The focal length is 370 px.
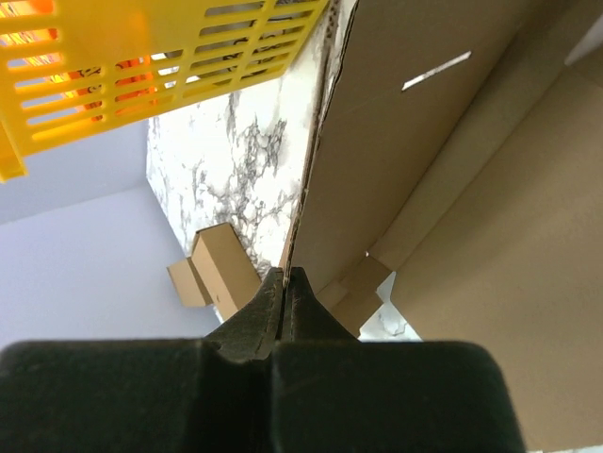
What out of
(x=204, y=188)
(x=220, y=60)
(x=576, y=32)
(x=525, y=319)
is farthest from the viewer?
(x=204, y=188)

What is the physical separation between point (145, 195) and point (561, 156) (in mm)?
891

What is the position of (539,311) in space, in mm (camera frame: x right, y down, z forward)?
(145, 51, 225)

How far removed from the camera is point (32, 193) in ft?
2.413

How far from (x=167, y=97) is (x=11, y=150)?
10.3 centimetres

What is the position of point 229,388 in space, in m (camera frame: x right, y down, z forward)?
(-0.009, 0.020, 0.046)

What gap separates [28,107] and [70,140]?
43 millimetres

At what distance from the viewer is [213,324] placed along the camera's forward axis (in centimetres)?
82.6

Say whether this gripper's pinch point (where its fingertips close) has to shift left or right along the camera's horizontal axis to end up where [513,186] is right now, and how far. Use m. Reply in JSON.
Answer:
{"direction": "right", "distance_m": 0.128}

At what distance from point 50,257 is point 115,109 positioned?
2.235 ft

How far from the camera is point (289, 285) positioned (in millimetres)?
123

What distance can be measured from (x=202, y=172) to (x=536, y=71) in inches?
19.38

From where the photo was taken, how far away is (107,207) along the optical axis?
0.862 metres

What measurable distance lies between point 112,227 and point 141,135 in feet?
0.750

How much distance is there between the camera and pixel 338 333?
0.083m

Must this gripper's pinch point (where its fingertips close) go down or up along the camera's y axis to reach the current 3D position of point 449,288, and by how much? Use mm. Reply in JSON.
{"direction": "down", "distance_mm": 25}

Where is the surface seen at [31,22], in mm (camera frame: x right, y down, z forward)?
(-116, -88, 156)

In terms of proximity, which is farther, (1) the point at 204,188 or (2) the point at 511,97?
(1) the point at 204,188

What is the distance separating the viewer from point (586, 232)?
0.191 meters

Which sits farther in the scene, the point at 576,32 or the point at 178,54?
the point at 178,54

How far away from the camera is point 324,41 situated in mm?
293

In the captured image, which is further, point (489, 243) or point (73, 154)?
point (73, 154)

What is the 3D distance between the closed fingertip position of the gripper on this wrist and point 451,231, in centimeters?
15.4

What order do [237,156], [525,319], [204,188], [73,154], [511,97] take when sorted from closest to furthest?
[511,97]
[525,319]
[237,156]
[204,188]
[73,154]

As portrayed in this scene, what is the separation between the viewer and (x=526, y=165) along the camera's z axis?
0.204 m

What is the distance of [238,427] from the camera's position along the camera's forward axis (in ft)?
0.174

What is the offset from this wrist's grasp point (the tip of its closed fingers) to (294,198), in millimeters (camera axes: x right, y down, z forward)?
(-4, -52, 254)
